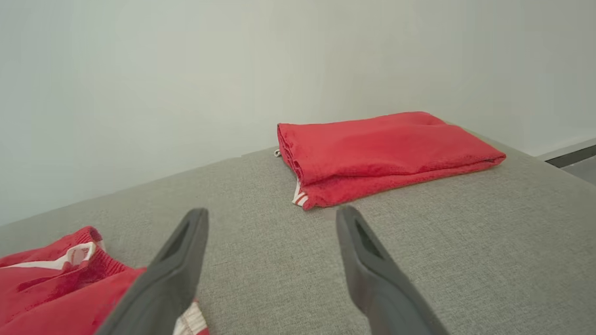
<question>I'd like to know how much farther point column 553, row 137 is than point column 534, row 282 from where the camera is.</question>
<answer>roughly 0.632 metres</answer>
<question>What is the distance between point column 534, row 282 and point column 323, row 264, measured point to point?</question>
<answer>roughly 0.142 metres</answer>
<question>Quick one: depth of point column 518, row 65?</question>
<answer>roughly 0.742 metres</answer>
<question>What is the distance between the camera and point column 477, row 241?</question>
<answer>roughly 0.246 metres</answer>
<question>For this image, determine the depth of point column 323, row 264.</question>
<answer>roughly 0.243 metres</answer>
